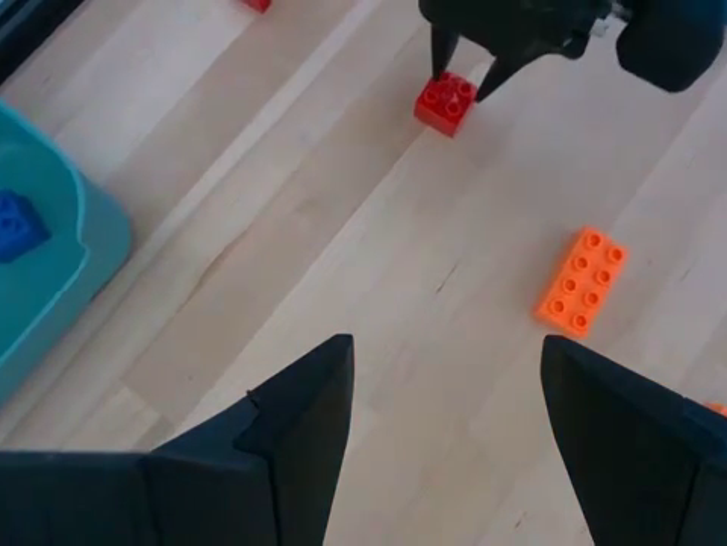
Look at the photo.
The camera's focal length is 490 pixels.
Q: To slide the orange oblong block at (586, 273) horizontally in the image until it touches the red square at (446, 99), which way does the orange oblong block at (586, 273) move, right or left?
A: Left
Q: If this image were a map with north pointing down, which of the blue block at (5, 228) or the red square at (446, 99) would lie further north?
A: The blue block
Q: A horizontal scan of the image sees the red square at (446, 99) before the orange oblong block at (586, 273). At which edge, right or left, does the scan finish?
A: Right
